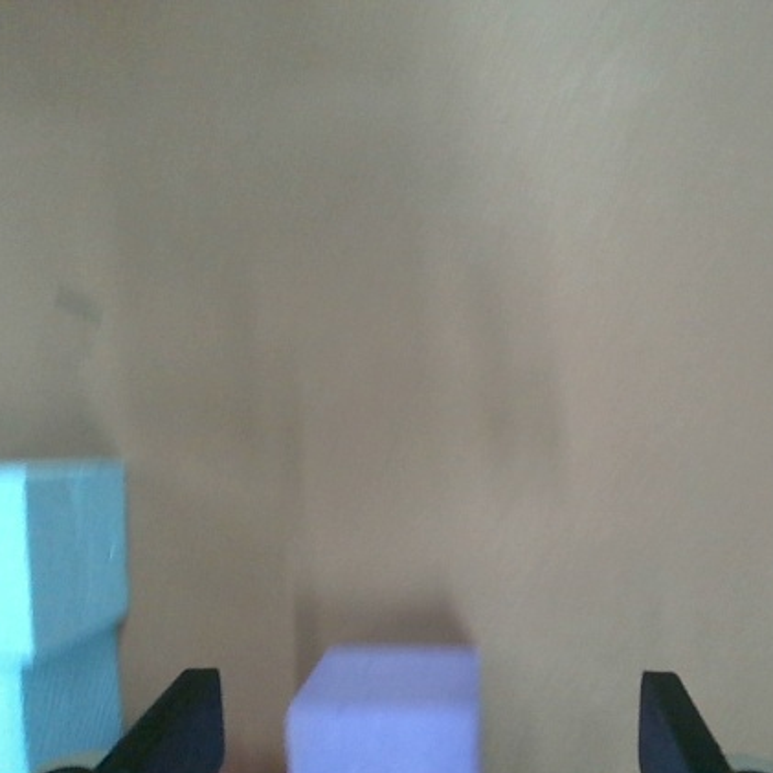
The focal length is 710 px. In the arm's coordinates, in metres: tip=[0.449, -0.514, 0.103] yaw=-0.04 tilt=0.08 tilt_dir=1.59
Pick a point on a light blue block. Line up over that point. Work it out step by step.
Light blue block: pixel (0, 616)
Spot straight below the gripper: (451, 606)
Gap right in the picture ≈ -0.139 m
Gap up in the picture ≈ 0.012 m
Picture right, in the arm's axes = (cos(yaw), sin(yaw)) = (cos(-0.04), sin(-0.04)) = (0.999, -0.040)
Picture up, in the arm's axes = (-sin(yaw), cos(yaw)) = (0.040, 0.999)
Move = gap right × picture right + gap up × picture up = -0.139 × (0.999, -0.040) + 0.012 × (0.040, 0.999) = (-0.138, 0.018) m
Target = tip + move = (0.449, -0.514) + (-0.138, 0.018) = (0.311, -0.496) m
Length of the move = √((-0.138)² + 0.018²) = 0.139 m
Lined up already (within 0.02 m)? 0.139 ≥ 0.02, so no
